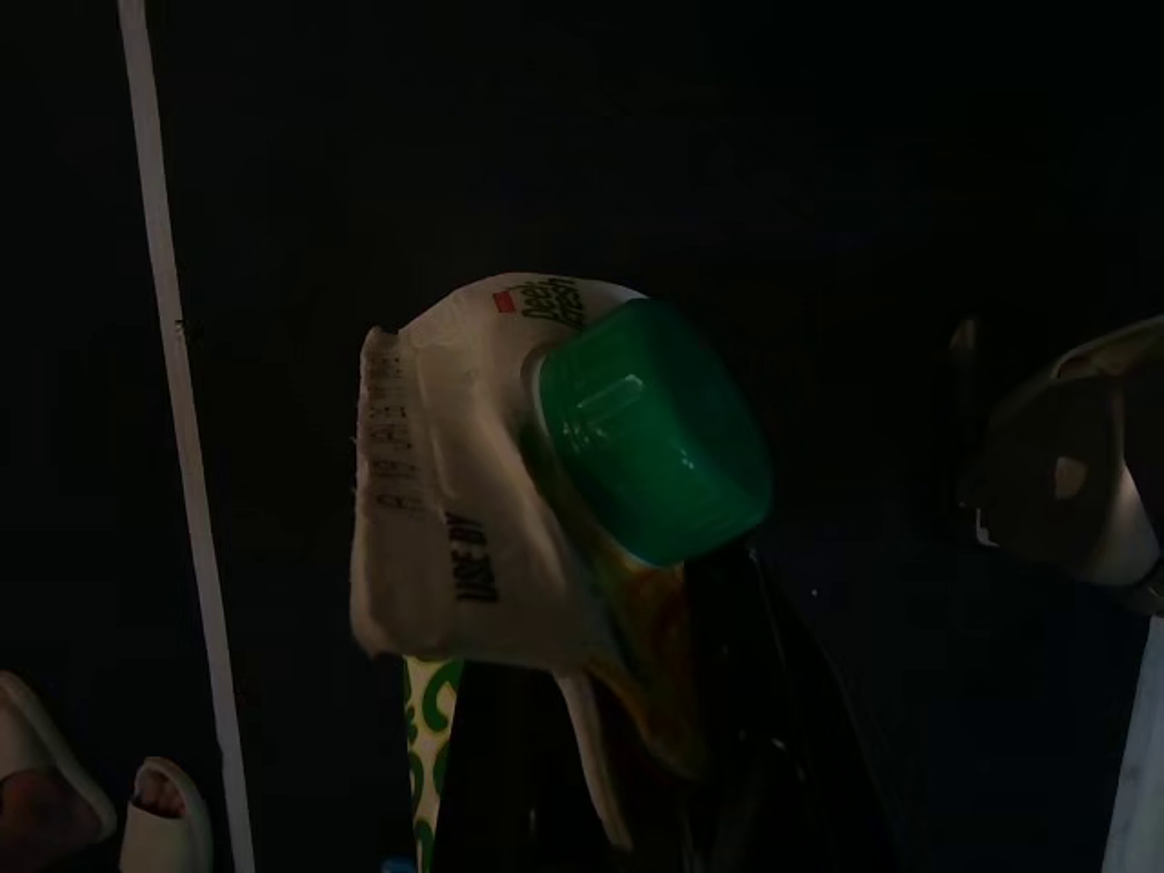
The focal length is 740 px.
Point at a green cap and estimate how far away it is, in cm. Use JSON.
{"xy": [657, 441], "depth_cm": 6.5}
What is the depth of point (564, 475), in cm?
6.9
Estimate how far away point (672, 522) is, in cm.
6.8
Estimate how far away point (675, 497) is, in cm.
6.7
